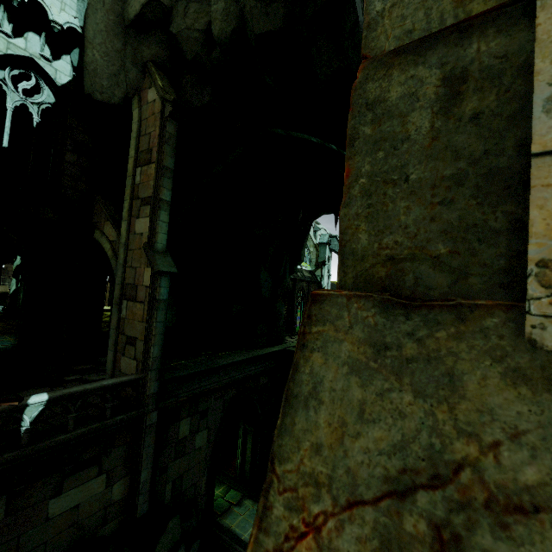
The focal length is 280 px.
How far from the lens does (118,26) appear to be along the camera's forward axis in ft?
37.1

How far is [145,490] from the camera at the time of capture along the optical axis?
984cm

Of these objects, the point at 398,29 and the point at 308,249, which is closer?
the point at 398,29

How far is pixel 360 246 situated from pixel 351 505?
71cm

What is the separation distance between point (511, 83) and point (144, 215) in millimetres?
11561

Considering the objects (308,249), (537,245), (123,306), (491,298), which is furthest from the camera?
(308,249)

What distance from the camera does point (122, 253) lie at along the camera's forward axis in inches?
437

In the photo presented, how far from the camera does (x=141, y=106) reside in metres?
11.4

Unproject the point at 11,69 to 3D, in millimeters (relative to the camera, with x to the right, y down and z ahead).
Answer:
(-10506, -8209, 10969)

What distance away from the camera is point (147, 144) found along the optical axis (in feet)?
35.9

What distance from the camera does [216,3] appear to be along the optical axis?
28.2ft

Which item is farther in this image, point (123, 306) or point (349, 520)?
point (123, 306)

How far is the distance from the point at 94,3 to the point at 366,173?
54.1 feet

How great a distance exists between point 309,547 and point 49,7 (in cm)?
1761

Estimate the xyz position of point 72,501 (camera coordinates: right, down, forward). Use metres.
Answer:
(-5.99, 6.65, 8.14)

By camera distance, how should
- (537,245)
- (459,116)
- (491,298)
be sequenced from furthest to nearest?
(459,116) → (491,298) → (537,245)

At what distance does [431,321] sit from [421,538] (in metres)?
0.47

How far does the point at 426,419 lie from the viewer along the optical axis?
66 cm

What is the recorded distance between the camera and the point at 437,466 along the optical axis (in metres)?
0.61

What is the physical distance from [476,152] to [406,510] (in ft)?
3.00

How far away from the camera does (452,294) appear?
2.53 ft

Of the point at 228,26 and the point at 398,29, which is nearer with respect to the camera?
the point at 398,29

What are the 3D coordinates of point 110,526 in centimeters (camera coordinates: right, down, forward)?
(-544, 826, 909)
